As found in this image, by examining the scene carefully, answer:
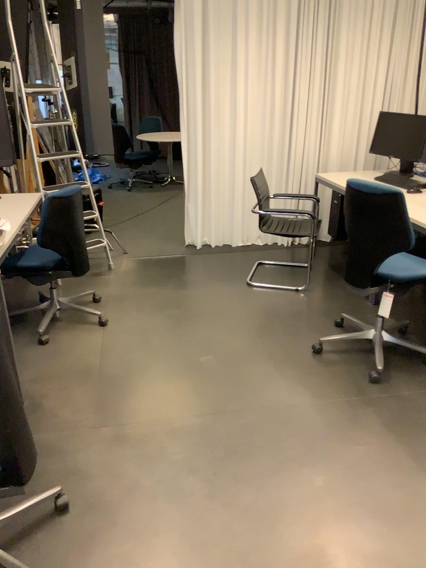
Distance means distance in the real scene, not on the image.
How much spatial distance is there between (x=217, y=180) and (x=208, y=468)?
300 centimetres

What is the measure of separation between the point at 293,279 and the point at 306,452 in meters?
1.98

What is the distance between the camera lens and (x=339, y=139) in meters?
4.39

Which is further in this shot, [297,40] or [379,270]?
[297,40]

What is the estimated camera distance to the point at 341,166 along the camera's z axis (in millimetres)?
4480

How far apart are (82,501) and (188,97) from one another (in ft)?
11.0

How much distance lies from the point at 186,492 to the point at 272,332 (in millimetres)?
1393

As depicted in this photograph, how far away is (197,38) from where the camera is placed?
3.92 m

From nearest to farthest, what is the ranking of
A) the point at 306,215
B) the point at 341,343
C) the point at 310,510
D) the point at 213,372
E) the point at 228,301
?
the point at 310,510, the point at 213,372, the point at 341,343, the point at 228,301, the point at 306,215

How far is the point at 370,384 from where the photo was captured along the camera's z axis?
8.23 ft

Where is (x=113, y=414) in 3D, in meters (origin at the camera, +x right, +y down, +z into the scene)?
(-0.48, 0.67, 2.29)

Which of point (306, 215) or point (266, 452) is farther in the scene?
point (306, 215)

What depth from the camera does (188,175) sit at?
4387 mm

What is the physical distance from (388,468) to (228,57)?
340 centimetres

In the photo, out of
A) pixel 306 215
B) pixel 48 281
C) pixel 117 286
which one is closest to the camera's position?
pixel 48 281

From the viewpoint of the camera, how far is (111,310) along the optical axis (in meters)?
3.33

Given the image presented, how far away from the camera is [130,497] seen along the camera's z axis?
1.82 m

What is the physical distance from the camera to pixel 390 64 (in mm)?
4199

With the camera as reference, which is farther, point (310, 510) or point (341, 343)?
point (341, 343)

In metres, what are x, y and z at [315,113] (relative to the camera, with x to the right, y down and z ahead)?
(0.93, -1.49, 4.27)

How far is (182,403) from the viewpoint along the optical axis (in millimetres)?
2375

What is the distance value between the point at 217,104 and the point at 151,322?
2.11 metres

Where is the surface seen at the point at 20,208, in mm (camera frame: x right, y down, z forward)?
(-1320, -475, 3230)
